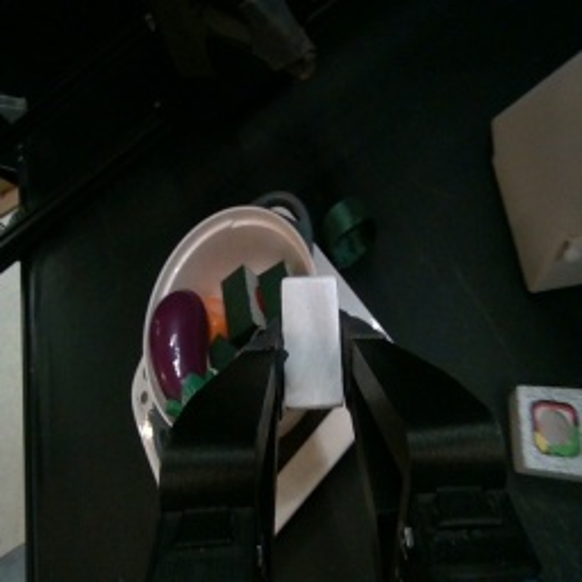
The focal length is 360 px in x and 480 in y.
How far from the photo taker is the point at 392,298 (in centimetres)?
30.0

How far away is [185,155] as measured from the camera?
43.7cm

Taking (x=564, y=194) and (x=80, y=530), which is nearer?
(x=564, y=194)

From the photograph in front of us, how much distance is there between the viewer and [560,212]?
23.3 centimetres

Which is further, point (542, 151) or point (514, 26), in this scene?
point (514, 26)

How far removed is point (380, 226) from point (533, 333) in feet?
0.440

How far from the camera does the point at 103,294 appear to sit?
40.6 centimetres

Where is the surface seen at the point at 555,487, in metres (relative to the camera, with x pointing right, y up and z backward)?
(0.171, -0.097, -0.229)

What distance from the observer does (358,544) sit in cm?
25.0

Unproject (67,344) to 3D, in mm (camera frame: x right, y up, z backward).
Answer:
(-254, -47, -398)

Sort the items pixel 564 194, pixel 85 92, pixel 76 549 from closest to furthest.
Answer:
1. pixel 564 194
2. pixel 76 549
3. pixel 85 92

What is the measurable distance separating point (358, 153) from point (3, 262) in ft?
1.529

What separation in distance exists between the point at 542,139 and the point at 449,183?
0.254ft

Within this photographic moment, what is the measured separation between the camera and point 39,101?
0.547m

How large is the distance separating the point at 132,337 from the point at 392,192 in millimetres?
284

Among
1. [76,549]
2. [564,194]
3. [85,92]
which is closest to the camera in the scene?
[564,194]

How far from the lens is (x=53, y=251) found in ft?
1.502

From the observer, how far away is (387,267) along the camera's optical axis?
31.0 cm

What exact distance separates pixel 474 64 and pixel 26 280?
1.822 feet

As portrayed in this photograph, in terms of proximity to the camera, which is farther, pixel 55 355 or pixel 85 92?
pixel 85 92

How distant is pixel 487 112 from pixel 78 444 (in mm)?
461

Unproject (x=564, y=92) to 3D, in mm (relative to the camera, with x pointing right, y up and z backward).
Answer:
(180, 98, -233)

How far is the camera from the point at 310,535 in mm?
263
